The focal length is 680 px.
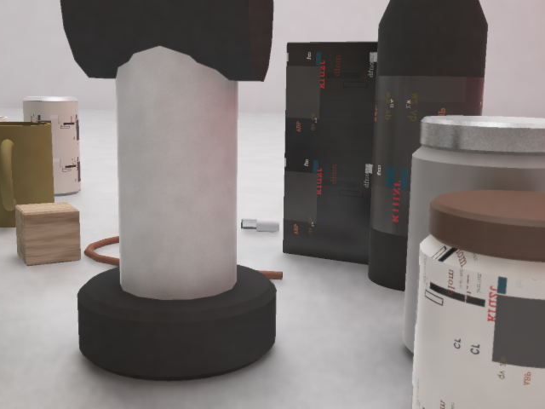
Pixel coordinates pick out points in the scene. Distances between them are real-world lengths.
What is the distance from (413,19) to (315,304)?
0.656 feet

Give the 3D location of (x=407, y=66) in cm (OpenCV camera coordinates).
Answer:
(9.1, -9.3, 45.8)

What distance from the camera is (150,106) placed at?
1.078 feet

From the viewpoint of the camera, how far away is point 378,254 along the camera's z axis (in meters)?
0.49

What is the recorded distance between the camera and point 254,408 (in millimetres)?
304

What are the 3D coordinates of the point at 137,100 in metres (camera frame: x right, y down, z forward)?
(-0.065, -0.050, 0.330)

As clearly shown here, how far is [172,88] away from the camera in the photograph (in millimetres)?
326

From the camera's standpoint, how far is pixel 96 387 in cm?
32.4

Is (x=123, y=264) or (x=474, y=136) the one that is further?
(x=123, y=264)

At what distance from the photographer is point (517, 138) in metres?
0.31

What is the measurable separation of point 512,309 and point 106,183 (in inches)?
31.54

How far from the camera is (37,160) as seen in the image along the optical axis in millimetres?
675

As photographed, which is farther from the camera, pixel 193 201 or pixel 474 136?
pixel 193 201

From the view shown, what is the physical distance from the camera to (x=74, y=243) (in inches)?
21.51

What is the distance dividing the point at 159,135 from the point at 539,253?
181 mm

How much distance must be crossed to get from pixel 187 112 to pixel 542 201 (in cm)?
16.5

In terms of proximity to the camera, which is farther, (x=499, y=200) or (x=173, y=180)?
(x=173, y=180)
